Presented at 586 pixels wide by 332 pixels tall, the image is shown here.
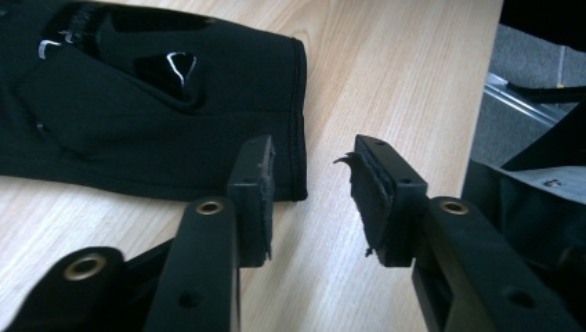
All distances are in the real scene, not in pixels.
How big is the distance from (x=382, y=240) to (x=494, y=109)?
109.5 cm

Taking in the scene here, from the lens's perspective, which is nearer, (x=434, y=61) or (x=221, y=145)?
(x=221, y=145)

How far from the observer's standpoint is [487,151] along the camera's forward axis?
2.978 ft

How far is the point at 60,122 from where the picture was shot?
0.12 meters

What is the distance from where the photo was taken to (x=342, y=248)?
14.1 centimetres

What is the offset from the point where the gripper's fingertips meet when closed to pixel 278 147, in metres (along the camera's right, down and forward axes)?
(-0.012, -0.004, 0.032)

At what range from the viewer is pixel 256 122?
0.469 feet

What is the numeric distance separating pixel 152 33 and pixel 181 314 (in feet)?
0.45

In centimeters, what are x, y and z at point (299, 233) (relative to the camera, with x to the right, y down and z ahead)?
(0.3, 3.1, 14.0)

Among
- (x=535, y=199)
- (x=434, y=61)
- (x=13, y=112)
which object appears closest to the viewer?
(x=13, y=112)

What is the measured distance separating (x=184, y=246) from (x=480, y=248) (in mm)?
60

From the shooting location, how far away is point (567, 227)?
196 mm

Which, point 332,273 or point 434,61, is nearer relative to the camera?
point 332,273

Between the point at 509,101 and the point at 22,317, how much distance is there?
122.4 cm

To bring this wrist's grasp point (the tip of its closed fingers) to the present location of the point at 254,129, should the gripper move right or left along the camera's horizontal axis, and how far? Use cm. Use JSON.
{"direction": "left", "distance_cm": 2.3}

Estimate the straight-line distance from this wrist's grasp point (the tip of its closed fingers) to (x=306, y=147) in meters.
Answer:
0.05

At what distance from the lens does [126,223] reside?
13.0cm

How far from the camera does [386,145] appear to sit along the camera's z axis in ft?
0.32

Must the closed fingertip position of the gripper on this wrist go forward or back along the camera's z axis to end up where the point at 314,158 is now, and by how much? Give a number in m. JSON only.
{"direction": "forward", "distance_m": 0.047}

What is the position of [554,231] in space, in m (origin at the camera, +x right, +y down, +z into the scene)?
(0.173, 0.043, 0.197)

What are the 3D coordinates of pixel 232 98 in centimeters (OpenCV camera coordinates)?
(-2.9, -3.2, 14.5)

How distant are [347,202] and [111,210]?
0.11 m

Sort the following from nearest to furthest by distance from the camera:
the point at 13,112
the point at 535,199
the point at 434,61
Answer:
the point at 13,112 → the point at 434,61 → the point at 535,199

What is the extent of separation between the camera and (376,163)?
0.298 feet

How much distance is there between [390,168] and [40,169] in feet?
0.45

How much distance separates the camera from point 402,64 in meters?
0.19

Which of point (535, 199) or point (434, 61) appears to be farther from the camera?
point (535, 199)
